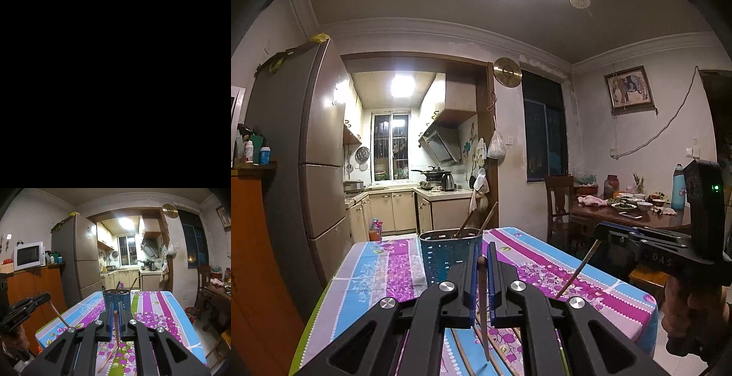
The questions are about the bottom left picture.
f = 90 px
<question>Which one is deeper in the image, the spot at (151,285) or the tall fridge at (81,260)?</question>
<answer>spot at (151,285)</answer>
<question>From where the camera sits, does the spot at (180,262) lie nearer than the spot at (107,230)?</question>
<answer>yes</answer>
<question>depth from camera for the spot at (72,219)
I need it in cm. Just the number.</question>
<answer>88</answer>
